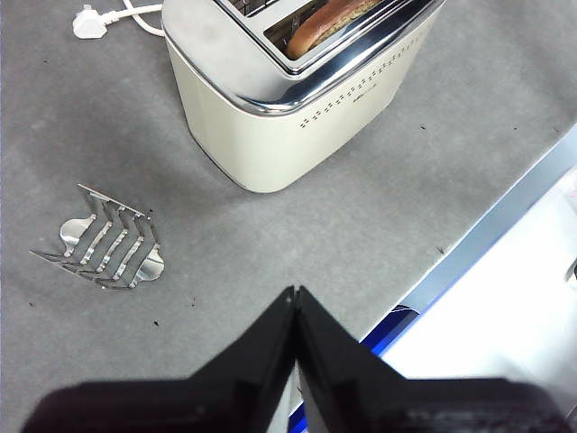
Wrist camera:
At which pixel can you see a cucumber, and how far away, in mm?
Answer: I don't see any cucumber in this image.
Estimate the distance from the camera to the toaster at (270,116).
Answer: Around 312 mm.
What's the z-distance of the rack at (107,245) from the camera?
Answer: Around 436 mm.
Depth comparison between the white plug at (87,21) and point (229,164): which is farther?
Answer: The white plug at (87,21).
